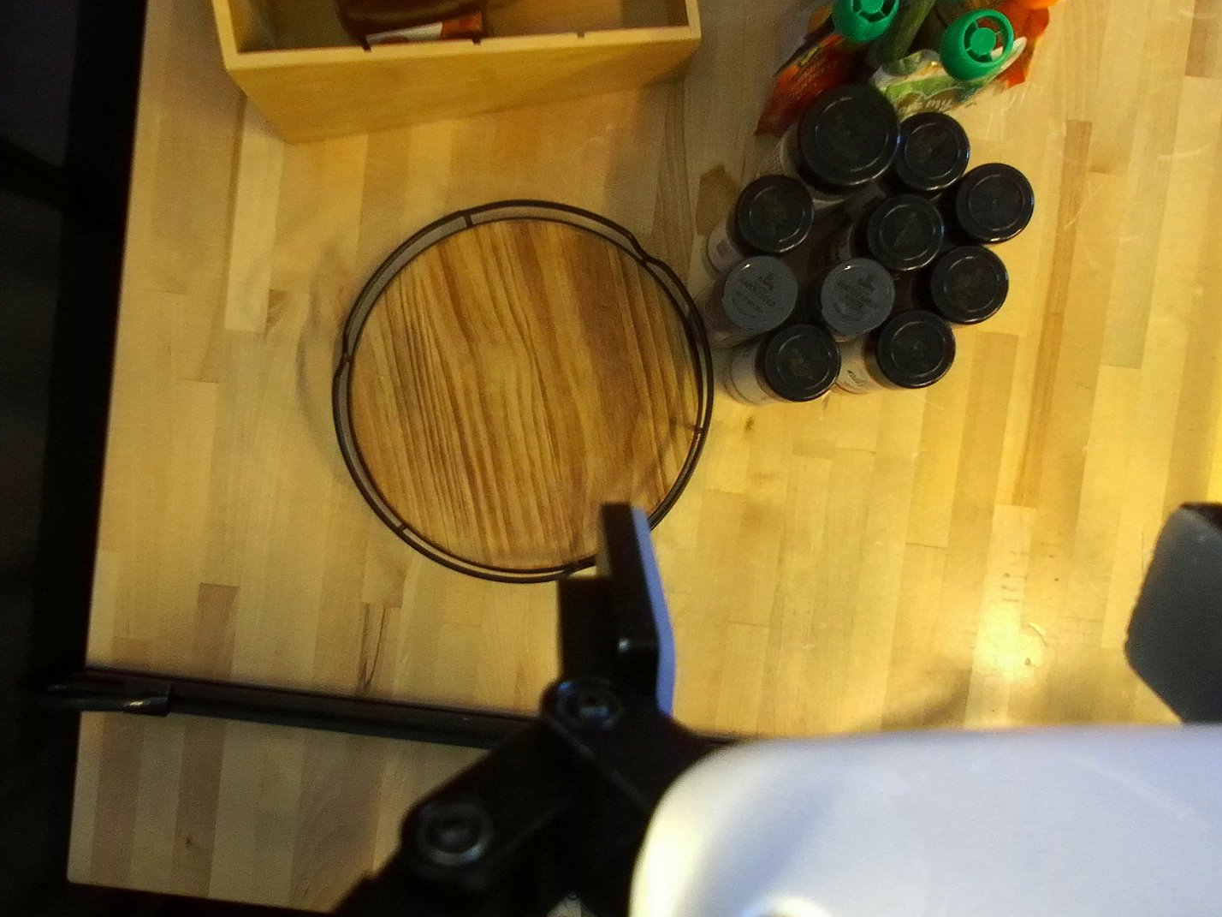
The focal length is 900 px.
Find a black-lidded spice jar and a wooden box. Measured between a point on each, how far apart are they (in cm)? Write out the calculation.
Black-lidded spice jar: at (786, 366), depth ≈ 50.0 cm
Wooden box: at (575, 44), depth ≈ 51.6 cm
Offset across the image ≈ 22.0 cm
Depth offset = 51.6 - 50.0 = 1.6 cm
Distance = sqrt(offset across the image^2 + depth offset^2) = sqrt(22.0^2 + 1.6^2) = 22.1 cm
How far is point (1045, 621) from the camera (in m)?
0.613
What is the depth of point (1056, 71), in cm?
59.5
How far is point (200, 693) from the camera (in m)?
0.611
